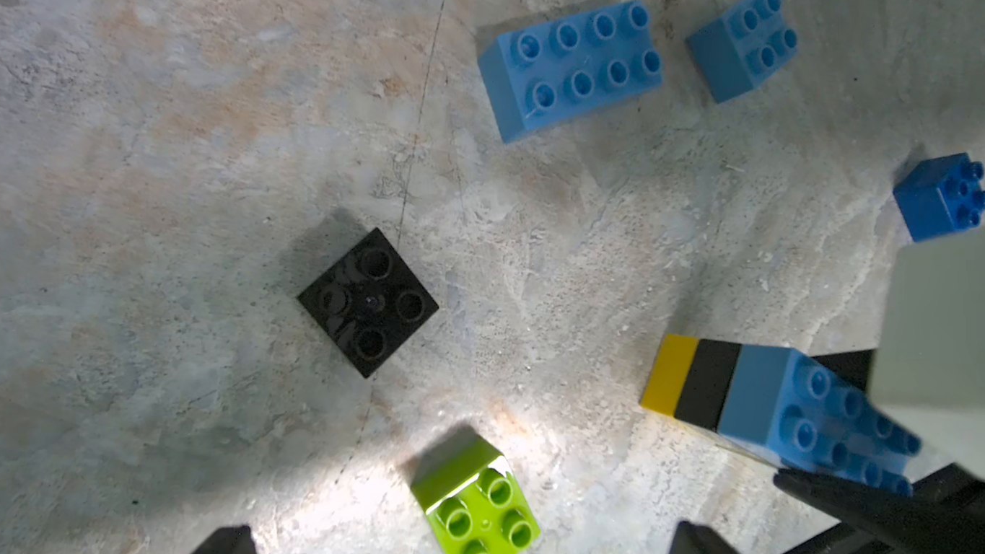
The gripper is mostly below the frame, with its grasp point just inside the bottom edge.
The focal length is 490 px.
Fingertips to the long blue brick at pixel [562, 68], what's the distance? around 14.7 cm
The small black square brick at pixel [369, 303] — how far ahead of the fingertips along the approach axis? around 6.7 cm
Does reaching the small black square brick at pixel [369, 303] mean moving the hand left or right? left
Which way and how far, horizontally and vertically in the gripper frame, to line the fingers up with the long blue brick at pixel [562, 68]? right 3.7 cm; up 7.1 cm
